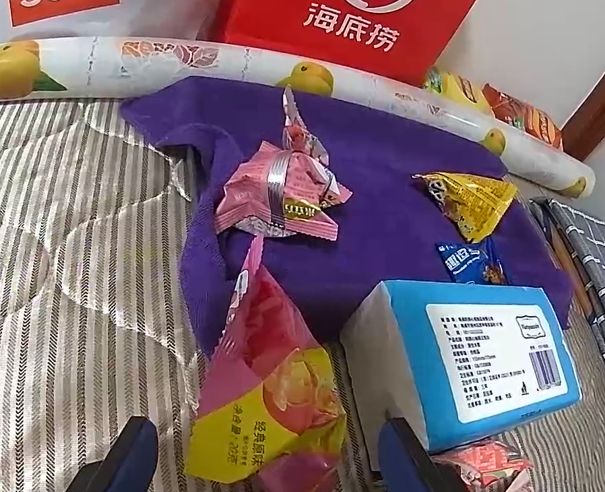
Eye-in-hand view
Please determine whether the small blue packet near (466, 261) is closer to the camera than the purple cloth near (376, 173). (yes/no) yes
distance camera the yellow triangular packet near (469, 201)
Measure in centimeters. 34.2 centimeters
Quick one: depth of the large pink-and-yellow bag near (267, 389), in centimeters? 13.8 centimeters
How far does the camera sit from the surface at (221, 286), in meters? 0.192 meters
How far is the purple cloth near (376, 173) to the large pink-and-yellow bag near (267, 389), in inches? 10.6 inches
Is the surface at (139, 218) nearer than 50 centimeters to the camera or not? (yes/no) yes
